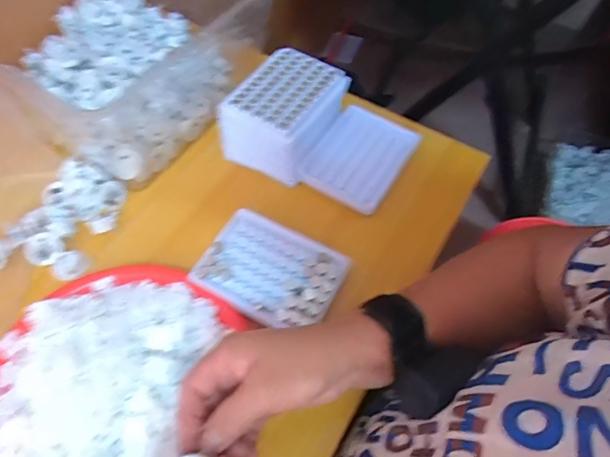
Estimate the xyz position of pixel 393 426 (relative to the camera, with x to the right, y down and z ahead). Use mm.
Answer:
(61, 136, 310)

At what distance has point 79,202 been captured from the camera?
47.5 cm

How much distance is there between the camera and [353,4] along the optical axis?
146.2 cm

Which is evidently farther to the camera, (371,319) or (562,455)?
(371,319)

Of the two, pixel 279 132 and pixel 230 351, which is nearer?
pixel 230 351

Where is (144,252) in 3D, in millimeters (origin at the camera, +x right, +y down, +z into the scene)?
(-174, 26, 476)

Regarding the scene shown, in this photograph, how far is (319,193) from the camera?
514 millimetres

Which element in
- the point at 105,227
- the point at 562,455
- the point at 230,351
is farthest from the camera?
the point at 105,227

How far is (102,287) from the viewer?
0.418 metres

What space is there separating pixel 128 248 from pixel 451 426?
35.8 cm

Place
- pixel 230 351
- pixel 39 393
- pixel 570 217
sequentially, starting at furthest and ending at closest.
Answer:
pixel 570 217
pixel 39 393
pixel 230 351

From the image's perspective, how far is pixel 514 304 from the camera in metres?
0.359

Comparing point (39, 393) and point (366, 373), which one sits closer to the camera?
point (366, 373)

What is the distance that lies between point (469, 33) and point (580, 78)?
34.9 cm

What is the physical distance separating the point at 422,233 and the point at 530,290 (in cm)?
16.7

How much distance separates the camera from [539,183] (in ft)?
3.515

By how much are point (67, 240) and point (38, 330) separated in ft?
0.339

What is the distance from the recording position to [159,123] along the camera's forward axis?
1.722 feet

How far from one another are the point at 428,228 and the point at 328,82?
20.2 cm

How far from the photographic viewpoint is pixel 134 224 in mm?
485

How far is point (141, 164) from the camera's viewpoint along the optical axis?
0.485m

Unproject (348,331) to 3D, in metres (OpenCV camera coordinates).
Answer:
(0.031, 0.074, 0.321)

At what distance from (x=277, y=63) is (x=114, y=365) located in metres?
0.368
